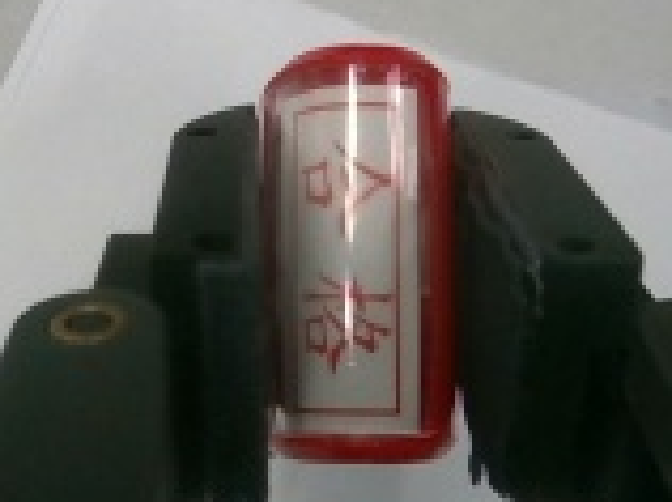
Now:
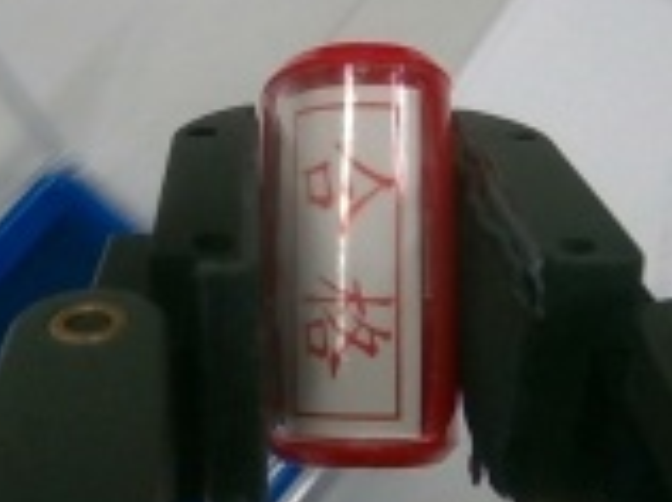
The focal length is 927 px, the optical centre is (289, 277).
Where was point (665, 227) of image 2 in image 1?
hidden
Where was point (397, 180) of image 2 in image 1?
moved
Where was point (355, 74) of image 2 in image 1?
moved
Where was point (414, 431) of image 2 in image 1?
moved
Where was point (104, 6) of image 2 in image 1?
out of view
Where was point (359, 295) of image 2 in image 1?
moved
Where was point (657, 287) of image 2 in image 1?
hidden
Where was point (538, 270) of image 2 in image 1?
on the gripper
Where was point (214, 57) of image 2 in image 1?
out of view
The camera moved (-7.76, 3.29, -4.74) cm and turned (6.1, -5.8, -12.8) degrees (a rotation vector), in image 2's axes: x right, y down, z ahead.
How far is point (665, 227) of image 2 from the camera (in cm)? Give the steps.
In image 1: hidden, so can't triangulate
Depth ≈ 21.2 cm
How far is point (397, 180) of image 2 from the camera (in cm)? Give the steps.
In image 1: it moved, so can't triangulate
Depth ≈ 10.1 cm
